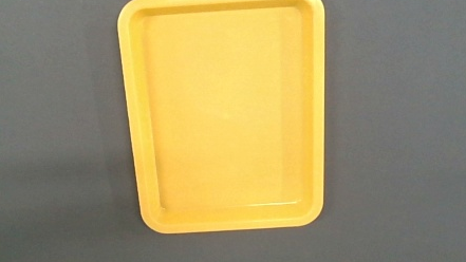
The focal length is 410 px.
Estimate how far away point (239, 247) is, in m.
0.638
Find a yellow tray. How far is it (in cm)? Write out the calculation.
Position in the image: (223, 110)
Edge pixels: (128, 117), (323, 105)
Span in pixels = sqrt((323 - 128)^2 + (117 - 105)^2) = 195 px
Physical span: about 26.3 cm
Distance from the camera = focal length * physical span / span in pixels = 410 * 26.3 / 195 = 55.3 cm
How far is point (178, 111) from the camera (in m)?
0.579
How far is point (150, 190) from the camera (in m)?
0.592
